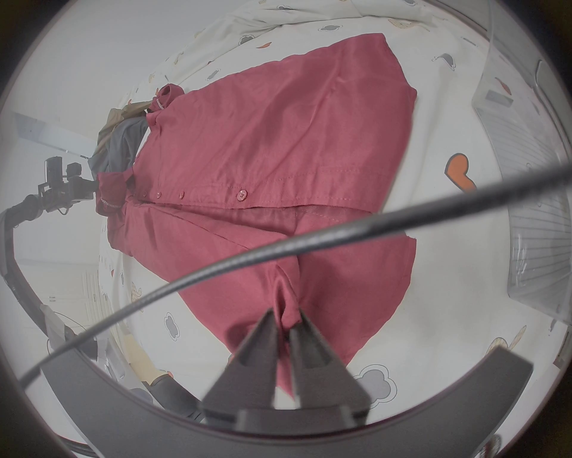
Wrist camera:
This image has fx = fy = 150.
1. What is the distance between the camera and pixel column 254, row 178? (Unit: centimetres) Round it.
~14 cm
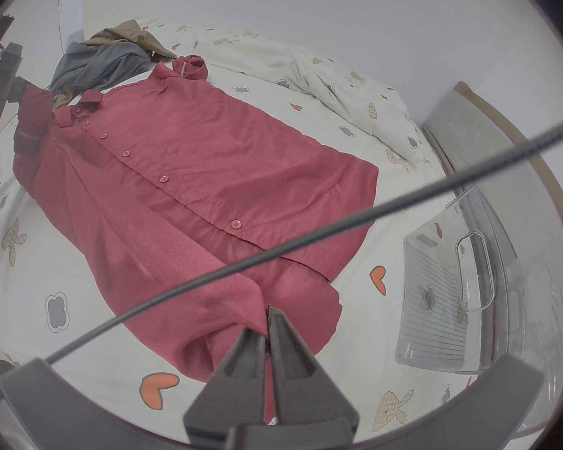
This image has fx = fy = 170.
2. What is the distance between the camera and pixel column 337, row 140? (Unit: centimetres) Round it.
~34 cm
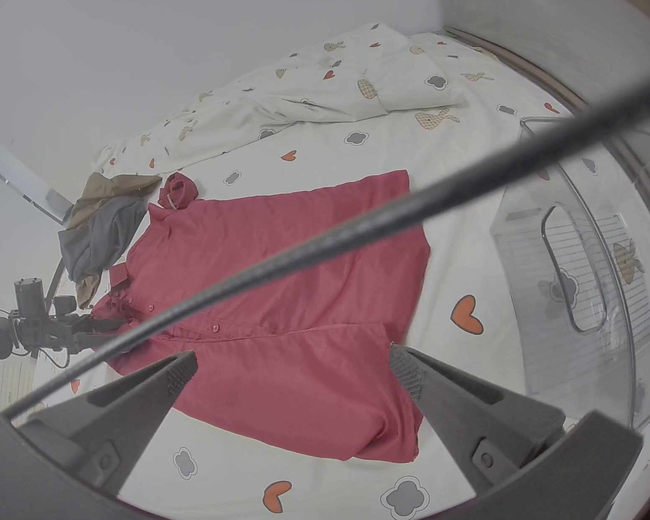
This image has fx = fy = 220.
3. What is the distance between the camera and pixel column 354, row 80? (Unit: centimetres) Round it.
~37 cm
